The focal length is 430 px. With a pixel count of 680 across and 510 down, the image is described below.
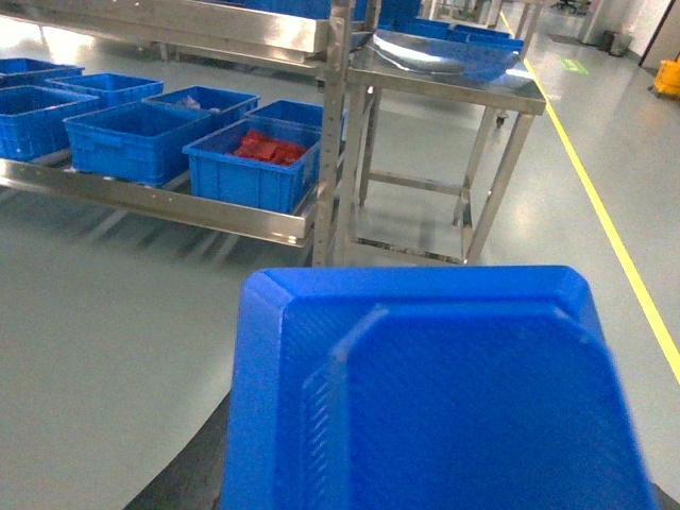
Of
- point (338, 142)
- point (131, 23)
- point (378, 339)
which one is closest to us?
point (378, 339)

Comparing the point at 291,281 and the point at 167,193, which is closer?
the point at 291,281

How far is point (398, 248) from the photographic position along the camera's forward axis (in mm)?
1546

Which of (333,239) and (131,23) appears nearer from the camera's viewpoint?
(131,23)

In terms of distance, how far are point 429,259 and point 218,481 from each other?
1.476 meters

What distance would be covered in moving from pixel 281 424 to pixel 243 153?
1.565 metres

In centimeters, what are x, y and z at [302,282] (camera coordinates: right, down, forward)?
(-0.9, 0.3, 8.2)

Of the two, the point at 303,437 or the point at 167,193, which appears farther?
the point at 167,193

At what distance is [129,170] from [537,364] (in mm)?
1573

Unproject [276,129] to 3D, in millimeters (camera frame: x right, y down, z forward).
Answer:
(-282, -533, 1667)

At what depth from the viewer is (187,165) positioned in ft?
5.135

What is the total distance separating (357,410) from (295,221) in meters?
1.285

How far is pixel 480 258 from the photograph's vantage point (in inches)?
74.16

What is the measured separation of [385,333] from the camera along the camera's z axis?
64 mm

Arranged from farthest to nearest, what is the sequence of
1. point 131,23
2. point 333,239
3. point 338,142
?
point 333,239 > point 338,142 > point 131,23

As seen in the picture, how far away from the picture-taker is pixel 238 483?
2.78 inches

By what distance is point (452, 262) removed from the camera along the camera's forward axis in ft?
4.962

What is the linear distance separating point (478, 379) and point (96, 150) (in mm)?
1616

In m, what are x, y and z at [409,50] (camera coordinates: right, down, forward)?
(0.205, -0.736, 1.456)

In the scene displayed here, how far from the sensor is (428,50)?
1.489 m

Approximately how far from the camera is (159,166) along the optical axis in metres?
1.401

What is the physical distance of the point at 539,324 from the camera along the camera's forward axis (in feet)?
0.220
